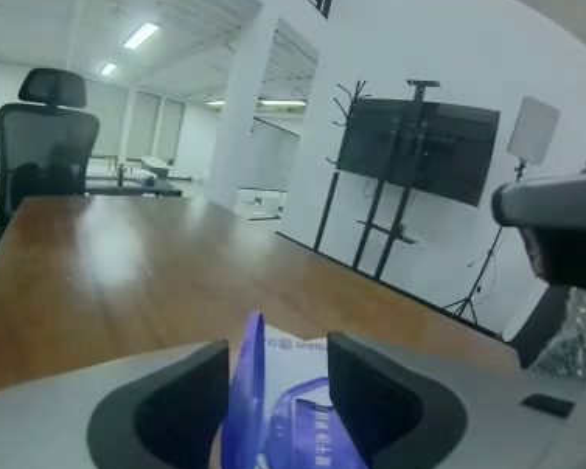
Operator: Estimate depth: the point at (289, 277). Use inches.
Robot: 16.6 in
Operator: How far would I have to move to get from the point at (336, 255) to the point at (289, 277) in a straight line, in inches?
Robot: 78.7 in
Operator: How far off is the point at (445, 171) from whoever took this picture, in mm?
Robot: 1482 mm
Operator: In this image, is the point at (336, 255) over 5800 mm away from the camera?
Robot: no
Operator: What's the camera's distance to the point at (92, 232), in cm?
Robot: 36.9 cm
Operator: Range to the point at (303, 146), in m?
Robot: 2.546 m
